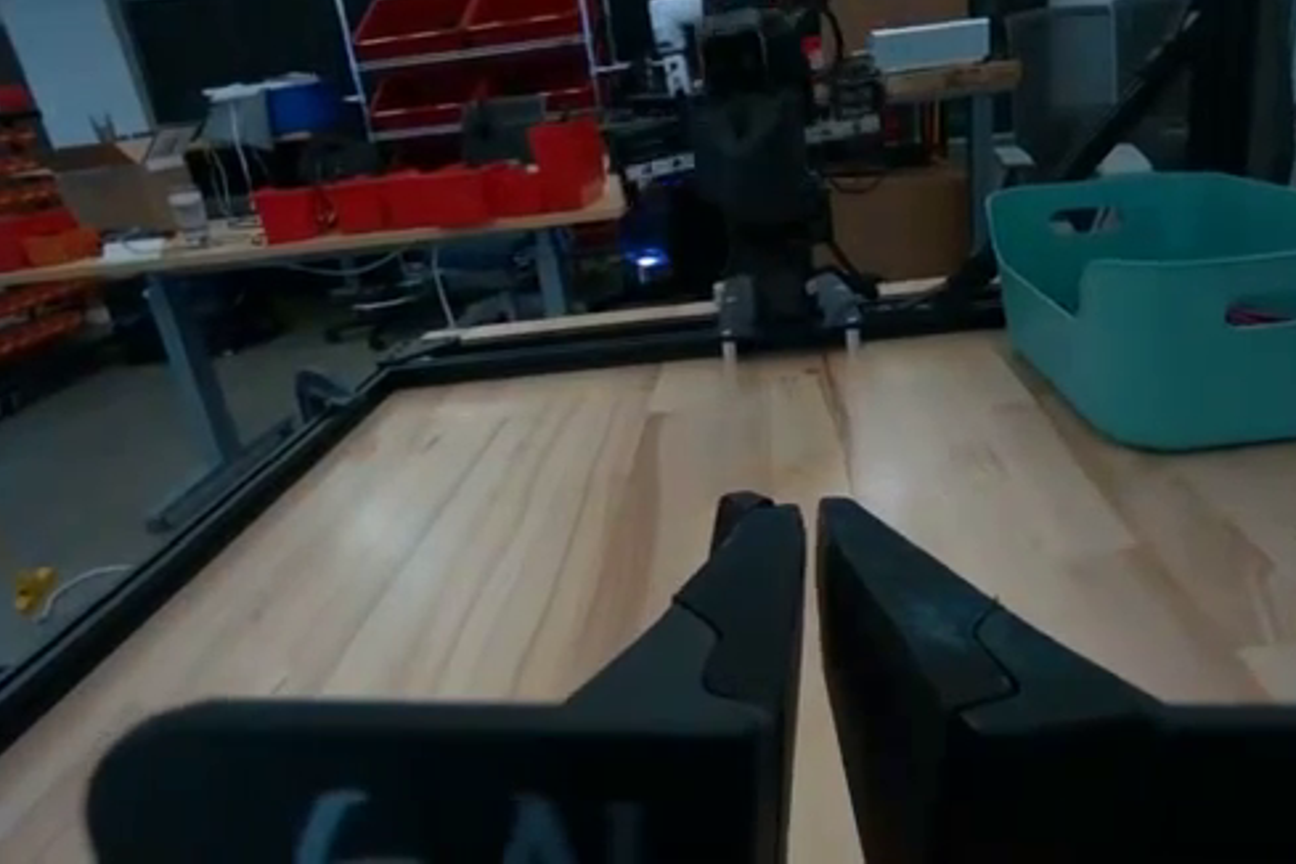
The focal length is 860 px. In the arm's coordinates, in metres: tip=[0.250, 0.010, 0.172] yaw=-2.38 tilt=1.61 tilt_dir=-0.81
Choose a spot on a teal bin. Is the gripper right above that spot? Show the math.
Teal bin: pixel (1201, 308)
Going straight down, the gripper lands: below the picture
Error right in the picture ≈ 0.229 m
Error up in the picture ≈ 0.358 m
Picture right, in the arm's axes = (cos(yaw), sin(yaw)) = (cos(-2.38), sin(-2.38)) = (-0.724, -0.690)
Picture up, in the arm's axes = (-sin(yaw), cos(yaw)) = (0.690, -0.724)
Move = error right × picture right + error up × picture up = 0.229 × (-0.724, -0.690) + 0.358 × (0.690, -0.724) = (0.081, -0.417) m
New position = tip + move = (0.250, 0.010) + (0.081, -0.417) = (0.331, -0.407) m
Distance to move = √(0.081² + (-0.417)²) = 0.425 m
Lined up (within 0.02 m)? 0.425 ≥ 0.02, so no
